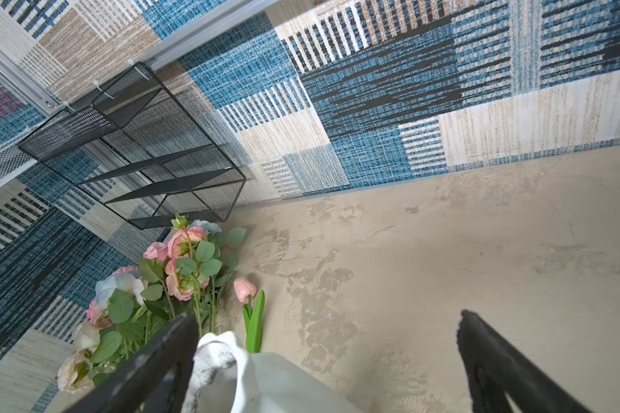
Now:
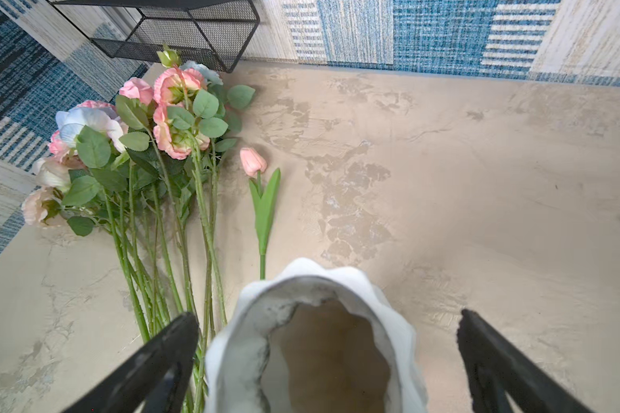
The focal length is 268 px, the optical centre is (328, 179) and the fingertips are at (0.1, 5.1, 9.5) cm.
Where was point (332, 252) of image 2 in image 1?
[311, 358]
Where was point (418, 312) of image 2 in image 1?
[387, 401]
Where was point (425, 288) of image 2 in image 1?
[390, 375]
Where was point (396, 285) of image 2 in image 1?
[365, 377]
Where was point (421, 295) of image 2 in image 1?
[388, 382]
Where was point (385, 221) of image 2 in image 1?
[352, 317]
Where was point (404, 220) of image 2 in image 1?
[367, 312]
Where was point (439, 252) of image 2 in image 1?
[399, 335]
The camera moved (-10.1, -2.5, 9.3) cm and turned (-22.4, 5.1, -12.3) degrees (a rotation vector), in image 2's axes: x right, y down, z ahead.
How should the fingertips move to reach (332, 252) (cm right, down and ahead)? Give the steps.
Same point in image 1: (311, 358)
Lens distortion: small
With the camera's turn undone = (311, 358) rotated by (22.4, -5.1, 12.3) degrees = (269, 226)
Shift in x = 269 - 332 = -63 px
Pixels from centre = 269 - 328 = -59 px
Depth = (focal length * move right - pixels from centre * move ahead) / shift = (268 * (-10.1) - (-59) * 9.3) / (-63) = (-2706.8 - (-548.7)) / (-63) = -2158.1 / (-63) = 34.3 cm
Right of the camera ~ 0.6 cm
Down from the camera ~ 8.7 cm
Offset = (right, down, depth) - fingertips = (0.6, 8.7, 34.3) - (0.1, 5.1, 9.5) = (0.5, 3.6, 24.8) cm
Would closing now pinch that exact spot? no
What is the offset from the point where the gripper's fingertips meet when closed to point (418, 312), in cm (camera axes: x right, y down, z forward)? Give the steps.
Same point in image 1: (387, 401)
Lens distortion: small
With the camera's turn undone = (387, 401) rotated by (22.4, -5.1, 12.3) degrees = (325, 265)
Shift in x = 325 - 418 = -93 px
Pixels from centre = 325 - 328 = -3 px
Depth = (focal length * move right - pixels from centre * move ahead) / shift = (268 * (-10.1) - (-3) * 9.3) / (-93) = (-2706.8 - (-27.9)) / (-93) = -2678.9 / (-93) = 28.8 cm
Right of the camera ~ 9.8 cm
Down from the camera ~ 13.3 cm
Offset = (right, down, depth) - fingertips = (9.8, 13.3, 28.8) - (0.1, 5.1, 9.5) = (9.7, 8.2, 19.3) cm
Would closing now pinch that exact spot? no
